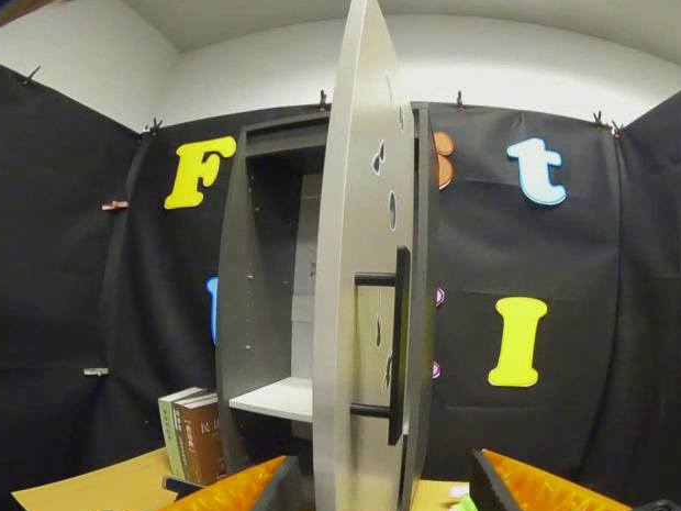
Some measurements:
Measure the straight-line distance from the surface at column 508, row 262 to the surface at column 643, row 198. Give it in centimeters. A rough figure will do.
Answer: approximately 53cm
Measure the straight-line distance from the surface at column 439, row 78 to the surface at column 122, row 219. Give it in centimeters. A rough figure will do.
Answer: approximately 137cm
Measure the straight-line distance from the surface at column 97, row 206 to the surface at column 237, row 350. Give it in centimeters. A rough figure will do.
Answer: approximately 104cm
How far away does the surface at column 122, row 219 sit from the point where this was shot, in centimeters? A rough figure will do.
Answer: approximately 124cm
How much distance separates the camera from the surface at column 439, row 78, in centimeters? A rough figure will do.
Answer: approximately 115cm
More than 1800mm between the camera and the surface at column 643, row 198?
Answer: no
